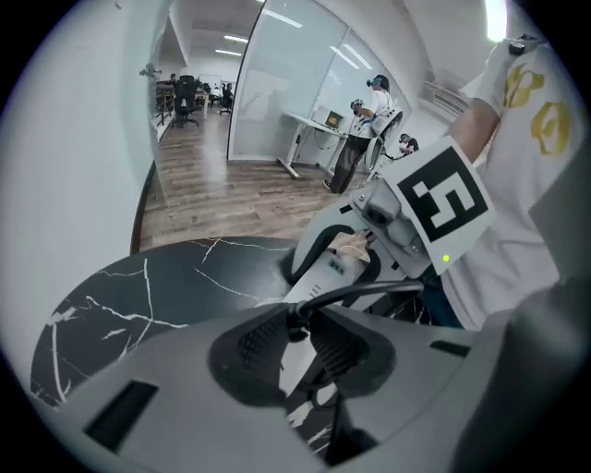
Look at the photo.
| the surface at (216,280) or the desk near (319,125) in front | the surface at (216,280) |
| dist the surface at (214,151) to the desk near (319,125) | 153.4 cm |
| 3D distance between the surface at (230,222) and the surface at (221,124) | 312.0 cm |
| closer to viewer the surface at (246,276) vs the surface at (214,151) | the surface at (246,276) |
